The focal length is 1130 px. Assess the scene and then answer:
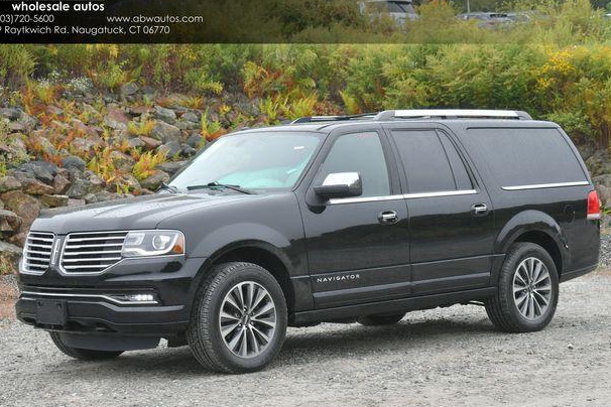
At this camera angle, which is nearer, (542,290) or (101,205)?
(101,205)

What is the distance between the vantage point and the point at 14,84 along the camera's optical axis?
64.4ft

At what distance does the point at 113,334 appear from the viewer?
8.21 meters

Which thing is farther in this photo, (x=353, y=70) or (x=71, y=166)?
(x=353, y=70)

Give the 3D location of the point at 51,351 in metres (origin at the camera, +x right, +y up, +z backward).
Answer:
(-2.24, -1.31, -10.03)

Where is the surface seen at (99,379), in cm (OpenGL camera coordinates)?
(-153, -130, -841)

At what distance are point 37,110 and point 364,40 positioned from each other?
8081 millimetres

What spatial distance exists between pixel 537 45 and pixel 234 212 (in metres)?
14.7

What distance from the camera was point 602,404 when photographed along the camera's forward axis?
6.98m

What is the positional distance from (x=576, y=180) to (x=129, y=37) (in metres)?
12.3

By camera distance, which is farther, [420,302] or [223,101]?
[223,101]

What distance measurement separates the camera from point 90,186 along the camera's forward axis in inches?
685

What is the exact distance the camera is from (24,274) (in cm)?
866

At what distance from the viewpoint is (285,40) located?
2348 cm

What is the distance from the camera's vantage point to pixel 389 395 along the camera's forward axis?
7432 mm

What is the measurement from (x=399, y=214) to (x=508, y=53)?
13151 millimetres

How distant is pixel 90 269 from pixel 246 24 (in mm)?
15212

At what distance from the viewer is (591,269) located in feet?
36.8

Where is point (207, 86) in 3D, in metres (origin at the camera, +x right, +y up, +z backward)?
(-1.84, 2.20, -21.20)

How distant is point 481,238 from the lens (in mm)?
10075

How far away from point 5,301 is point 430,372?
6.99 m

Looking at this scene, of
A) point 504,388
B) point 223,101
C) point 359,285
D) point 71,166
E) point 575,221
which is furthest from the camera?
point 223,101

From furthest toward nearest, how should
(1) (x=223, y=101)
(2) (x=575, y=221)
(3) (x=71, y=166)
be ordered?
(1) (x=223, y=101), (3) (x=71, y=166), (2) (x=575, y=221)
